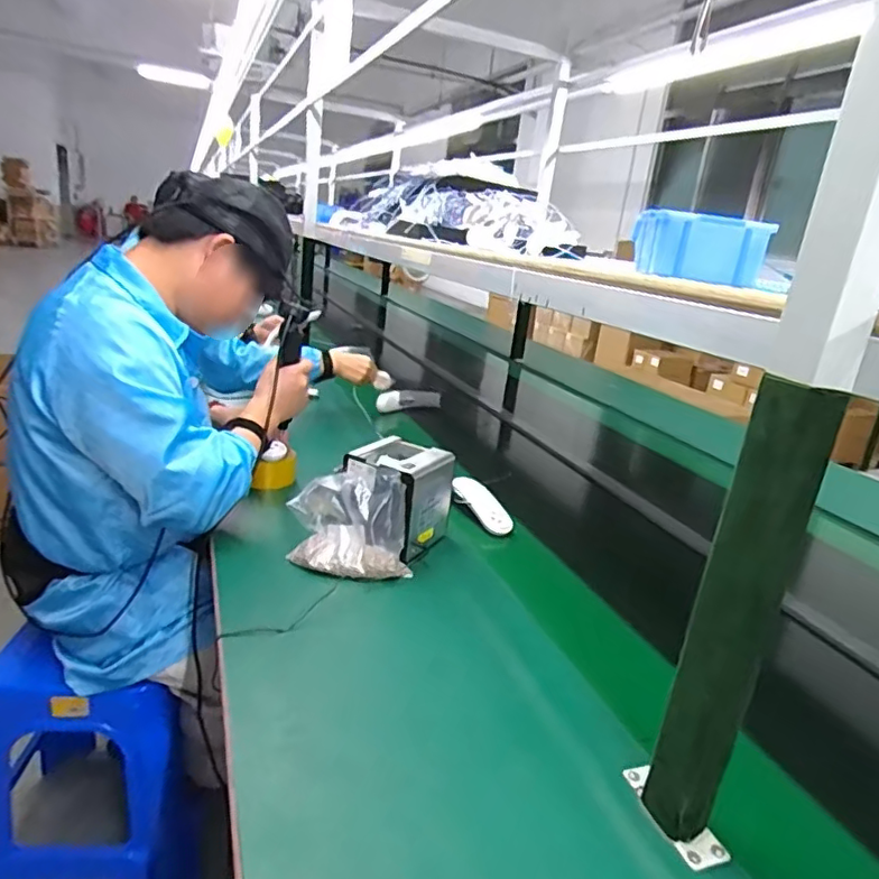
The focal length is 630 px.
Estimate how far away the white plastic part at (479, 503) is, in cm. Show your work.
Endpoints: (454, 478), (510, 534)
Actual size ~ 14.3 cm
Size in pixels = sqrt((510 - 454)**2 + (534 - 478)**2) = 79 px
Depth = focal length * actual size / size in pixels = 630 * 14.3 / 79 = 114.0 cm
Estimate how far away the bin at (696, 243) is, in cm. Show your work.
Endpoints: (631, 238), (765, 257)
Actual size ~ 15.4 cm
Size in pixels = sqrt((765 - 631)**2 + (257 - 238)**2) = 135 px
Depth = focal length * actual size / size in pixels = 630 * 15.4 / 135 = 71.9 cm
